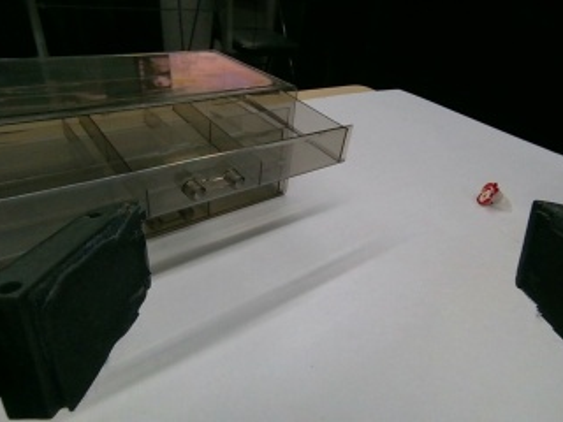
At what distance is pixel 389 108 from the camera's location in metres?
0.634

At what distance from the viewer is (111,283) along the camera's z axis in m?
0.076

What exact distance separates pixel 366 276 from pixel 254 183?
0.115 m

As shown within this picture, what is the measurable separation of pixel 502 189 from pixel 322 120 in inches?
10.47

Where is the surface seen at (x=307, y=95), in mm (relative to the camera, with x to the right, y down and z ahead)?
(45, -199, 660)

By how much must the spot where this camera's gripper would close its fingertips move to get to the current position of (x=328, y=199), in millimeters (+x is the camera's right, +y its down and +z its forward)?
(28, -13, 262)

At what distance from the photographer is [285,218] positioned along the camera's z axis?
340 millimetres

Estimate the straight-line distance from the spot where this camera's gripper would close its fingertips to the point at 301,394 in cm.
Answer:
13.7

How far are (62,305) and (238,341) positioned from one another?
0.181 m

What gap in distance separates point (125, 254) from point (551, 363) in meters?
0.272

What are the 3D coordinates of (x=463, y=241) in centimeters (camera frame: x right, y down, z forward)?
(16.5, 2.8, 33.5)

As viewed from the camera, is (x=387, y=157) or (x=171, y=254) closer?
(x=171, y=254)

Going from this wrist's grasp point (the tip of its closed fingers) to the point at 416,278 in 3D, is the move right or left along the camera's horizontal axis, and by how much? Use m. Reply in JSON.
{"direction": "right", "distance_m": 0.087}

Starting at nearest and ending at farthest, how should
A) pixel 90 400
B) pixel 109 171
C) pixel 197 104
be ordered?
pixel 90 400 < pixel 109 171 < pixel 197 104

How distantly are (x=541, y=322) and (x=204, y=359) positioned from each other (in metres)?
0.234

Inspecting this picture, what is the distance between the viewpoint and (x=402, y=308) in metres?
0.263

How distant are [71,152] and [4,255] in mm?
87

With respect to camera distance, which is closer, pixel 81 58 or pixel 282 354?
pixel 282 354

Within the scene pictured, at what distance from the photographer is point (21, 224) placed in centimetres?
17.4

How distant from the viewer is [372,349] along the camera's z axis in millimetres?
233

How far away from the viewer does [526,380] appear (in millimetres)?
222

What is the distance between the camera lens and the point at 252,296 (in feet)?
0.861

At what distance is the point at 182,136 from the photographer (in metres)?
0.275

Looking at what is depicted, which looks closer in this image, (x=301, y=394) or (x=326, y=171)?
(x=301, y=394)

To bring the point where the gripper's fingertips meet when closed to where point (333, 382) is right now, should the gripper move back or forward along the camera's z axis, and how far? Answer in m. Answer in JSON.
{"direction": "forward", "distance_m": 0.103}

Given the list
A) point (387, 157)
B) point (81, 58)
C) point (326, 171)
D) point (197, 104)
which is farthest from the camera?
point (387, 157)

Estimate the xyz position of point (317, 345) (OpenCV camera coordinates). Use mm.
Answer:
(23, 83, 233)
